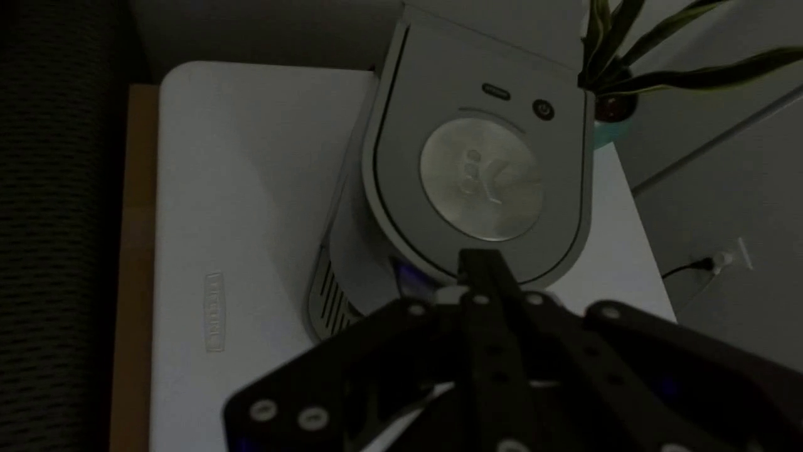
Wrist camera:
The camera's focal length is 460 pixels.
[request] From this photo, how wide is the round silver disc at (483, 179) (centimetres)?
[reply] Probably around 6.1 cm.
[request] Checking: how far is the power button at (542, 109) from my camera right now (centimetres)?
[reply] 23.5 cm, roughly.
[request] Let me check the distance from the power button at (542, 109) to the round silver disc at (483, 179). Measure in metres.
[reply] Straight line: 0.057 m.
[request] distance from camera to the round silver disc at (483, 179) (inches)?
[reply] That's 8.3 in.
